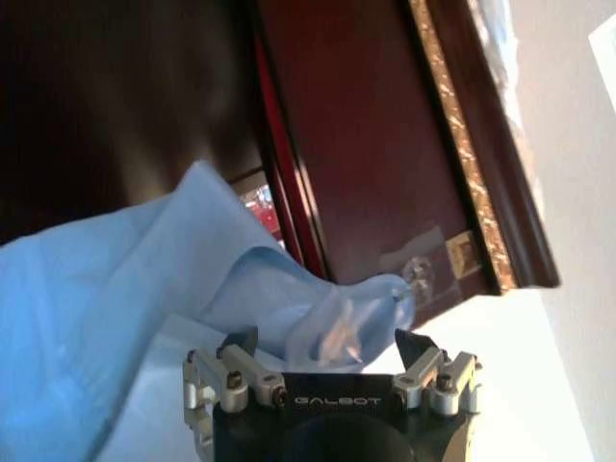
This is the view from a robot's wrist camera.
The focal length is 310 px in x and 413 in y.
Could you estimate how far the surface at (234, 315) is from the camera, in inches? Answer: Close to 9.5 inches.
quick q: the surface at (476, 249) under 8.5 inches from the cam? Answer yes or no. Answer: No
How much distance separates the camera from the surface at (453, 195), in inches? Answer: 11.3 inches or so.
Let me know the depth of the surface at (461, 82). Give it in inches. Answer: That's 10.8 inches.
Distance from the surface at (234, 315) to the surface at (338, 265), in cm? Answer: They're about 9.3 centimetres apart.
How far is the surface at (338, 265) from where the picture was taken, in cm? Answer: It's about 27.4 centimetres away.
